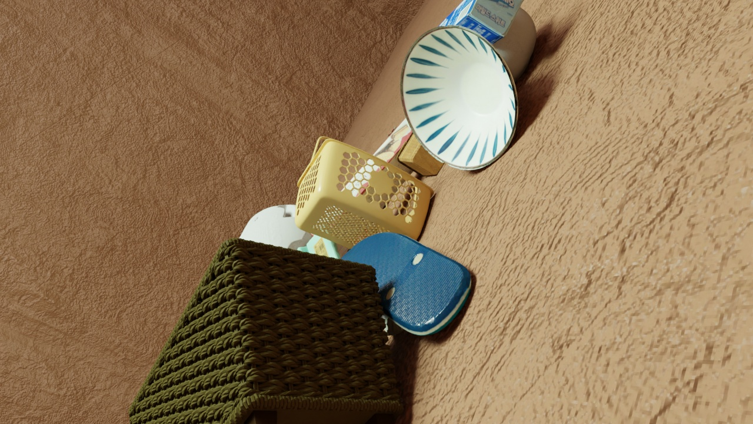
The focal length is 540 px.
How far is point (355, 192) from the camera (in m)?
0.750
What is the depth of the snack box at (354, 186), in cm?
92.5
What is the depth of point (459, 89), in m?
0.640
